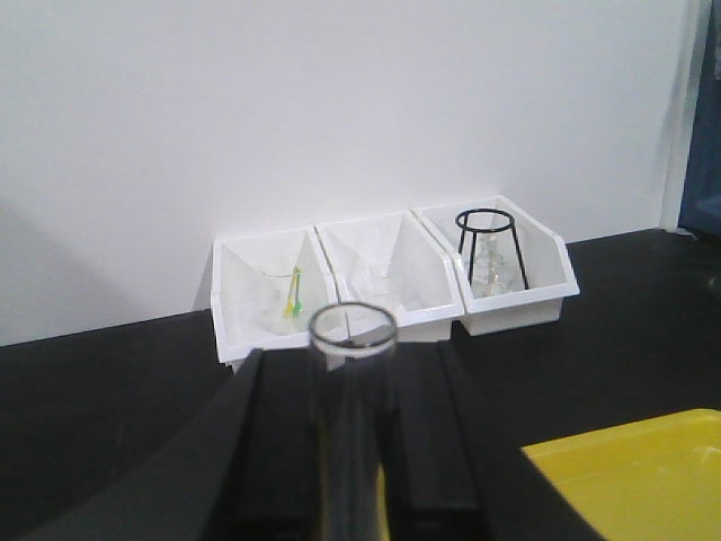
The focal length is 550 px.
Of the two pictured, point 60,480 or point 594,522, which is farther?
point 60,480

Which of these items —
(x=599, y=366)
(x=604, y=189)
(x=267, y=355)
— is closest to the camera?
(x=267, y=355)

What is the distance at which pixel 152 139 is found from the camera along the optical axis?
769 mm

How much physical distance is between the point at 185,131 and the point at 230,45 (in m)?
0.13

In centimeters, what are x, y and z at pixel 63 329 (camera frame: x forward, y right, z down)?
(85.0, -43.3, 12.6)

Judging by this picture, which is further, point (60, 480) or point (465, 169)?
point (465, 169)

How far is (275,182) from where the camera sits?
83.1 cm

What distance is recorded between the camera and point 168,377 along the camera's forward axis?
0.74 metres

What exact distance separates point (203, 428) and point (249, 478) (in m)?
0.01

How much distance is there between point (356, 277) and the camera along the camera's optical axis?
89.8 centimetres

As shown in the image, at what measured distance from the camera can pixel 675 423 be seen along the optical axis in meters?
0.55

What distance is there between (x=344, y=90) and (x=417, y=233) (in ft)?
0.77

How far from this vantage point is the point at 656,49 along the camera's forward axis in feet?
2.87

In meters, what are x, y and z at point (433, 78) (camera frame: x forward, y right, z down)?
(0.819, 0.125, -0.248)

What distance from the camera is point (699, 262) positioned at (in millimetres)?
885

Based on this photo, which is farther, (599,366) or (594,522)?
(599,366)

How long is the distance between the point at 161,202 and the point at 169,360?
225mm

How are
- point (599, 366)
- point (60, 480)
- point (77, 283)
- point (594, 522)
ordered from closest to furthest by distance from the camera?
point (594, 522) → point (60, 480) → point (599, 366) → point (77, 283)

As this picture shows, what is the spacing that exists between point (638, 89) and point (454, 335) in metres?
0.51

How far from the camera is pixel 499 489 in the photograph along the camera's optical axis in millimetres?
72

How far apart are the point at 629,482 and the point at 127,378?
601mm

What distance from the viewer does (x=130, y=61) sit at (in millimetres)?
724

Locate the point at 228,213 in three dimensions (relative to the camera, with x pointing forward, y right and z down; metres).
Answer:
(0.834, -0.181, -0.050)
